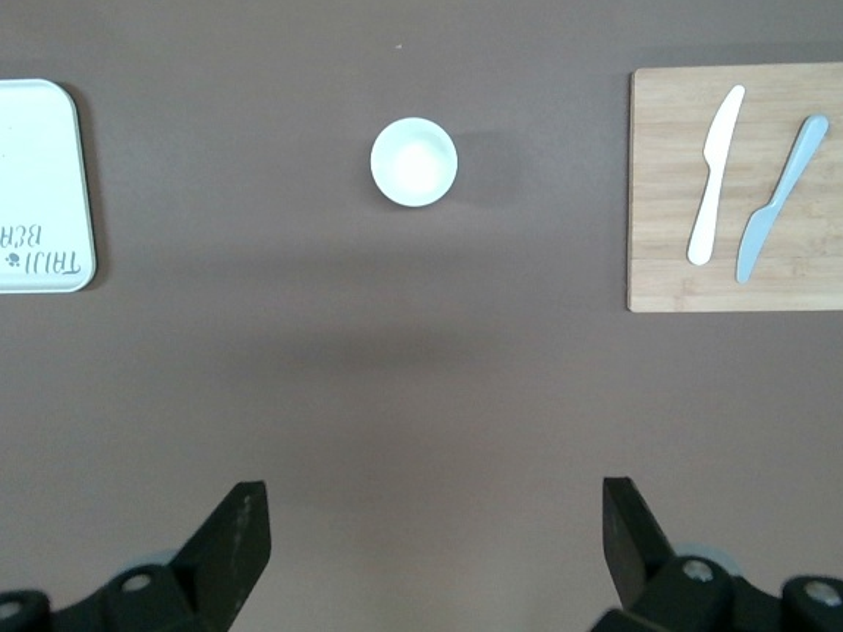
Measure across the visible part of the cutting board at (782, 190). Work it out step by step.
Physical size ≈ 23.8 cm
Opposite edges: (781, 65), (784, 310)
Size in pixels = √((784 - 781)² + (310 - 65)²) = 245 px
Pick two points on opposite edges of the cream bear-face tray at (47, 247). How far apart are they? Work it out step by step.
Physical size ≈ 22.3 cm
Opposite edges: (47, 81), (47, 292)
Size in pixels = 292 - 81 = 211 px
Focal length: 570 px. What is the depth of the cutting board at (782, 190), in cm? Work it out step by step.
Depth = focal length × physical size / size in pixels = 570 × 23.8 / 245 = 55.4 cm
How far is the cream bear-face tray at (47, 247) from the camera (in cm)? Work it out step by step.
Depth = focal length × physical size / size in pixels = 570 × 22.3 / 211 = 60.2 cm
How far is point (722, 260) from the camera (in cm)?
56.3
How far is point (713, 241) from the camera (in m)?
0.558
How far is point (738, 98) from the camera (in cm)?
53.8
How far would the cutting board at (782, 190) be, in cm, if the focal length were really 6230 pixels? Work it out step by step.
Depth = focal length × physical size / size in pixels = 6230 × 23.8 / 245 = 605.2 cm
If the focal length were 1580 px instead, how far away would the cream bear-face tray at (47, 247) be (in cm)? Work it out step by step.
Depth = focal length × physical size / size in pixels = 1580 × 22.3 / 211 = 167.0 cm
